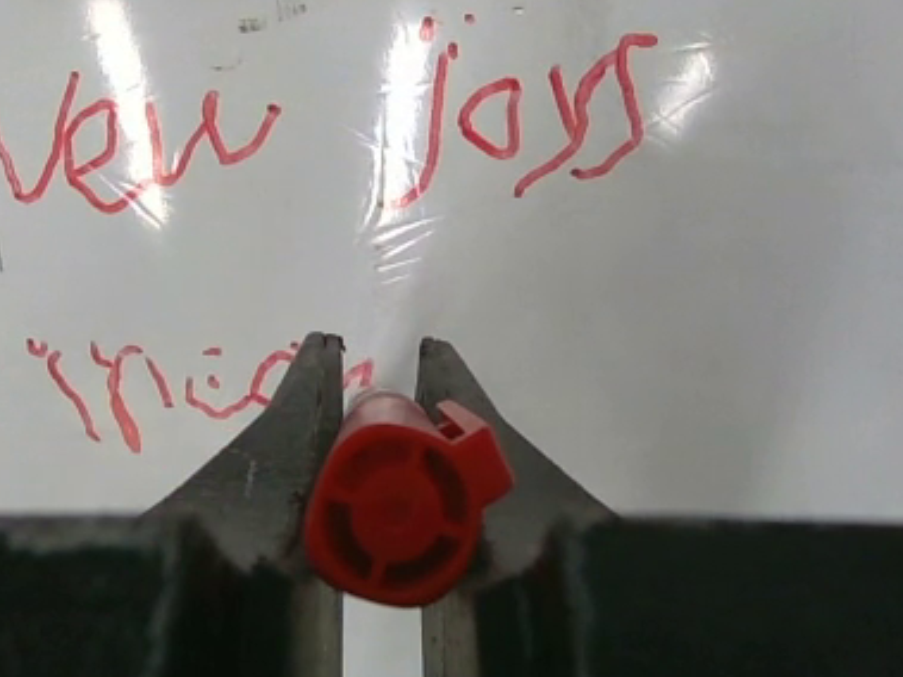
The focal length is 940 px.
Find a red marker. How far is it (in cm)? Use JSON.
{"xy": [403, 487], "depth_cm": 7.5}
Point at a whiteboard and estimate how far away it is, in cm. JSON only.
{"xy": [711, 134], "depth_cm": 19.6}
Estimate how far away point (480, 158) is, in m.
0.21
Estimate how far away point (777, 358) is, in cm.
20.8
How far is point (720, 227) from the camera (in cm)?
20.2
